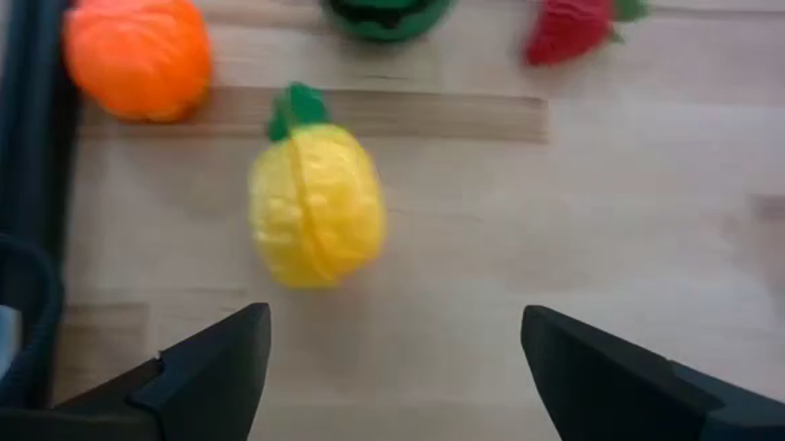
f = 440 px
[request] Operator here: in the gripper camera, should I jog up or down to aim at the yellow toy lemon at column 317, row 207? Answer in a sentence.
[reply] Move the hand up.
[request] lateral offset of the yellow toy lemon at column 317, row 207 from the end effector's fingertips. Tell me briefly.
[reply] 2.4 cm to the left, approximately.
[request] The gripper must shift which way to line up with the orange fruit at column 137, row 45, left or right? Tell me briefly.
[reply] Looks like left.
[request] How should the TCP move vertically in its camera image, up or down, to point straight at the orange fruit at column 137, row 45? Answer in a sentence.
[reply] Shift up.
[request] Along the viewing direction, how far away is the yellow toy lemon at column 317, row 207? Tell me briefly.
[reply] Looks like 14.4 cm.
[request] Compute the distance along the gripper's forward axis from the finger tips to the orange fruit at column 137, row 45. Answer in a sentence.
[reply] It's 7.0 cm.
